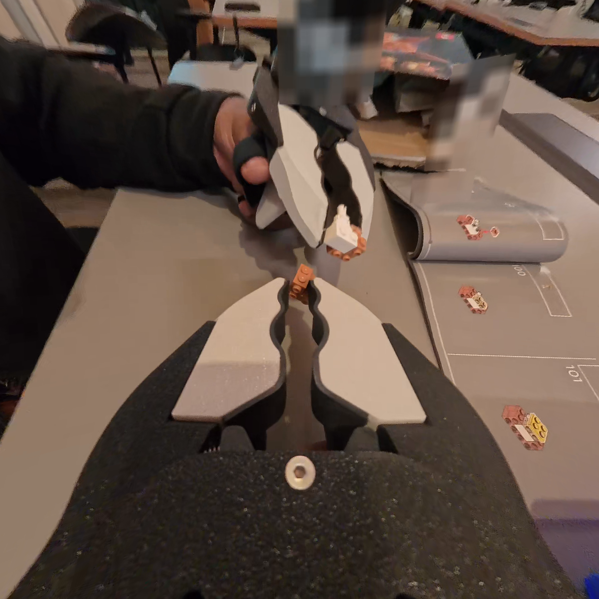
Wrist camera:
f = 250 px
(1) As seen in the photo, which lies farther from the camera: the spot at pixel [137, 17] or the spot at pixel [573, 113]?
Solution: The spot at pixel [573, 113] is further.
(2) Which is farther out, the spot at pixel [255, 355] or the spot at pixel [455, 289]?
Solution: The spot at pixel [455, 289], by depth.
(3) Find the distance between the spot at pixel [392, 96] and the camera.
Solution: Estimated at 457 millimeters.
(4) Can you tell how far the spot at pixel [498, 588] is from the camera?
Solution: 38 millimeters.
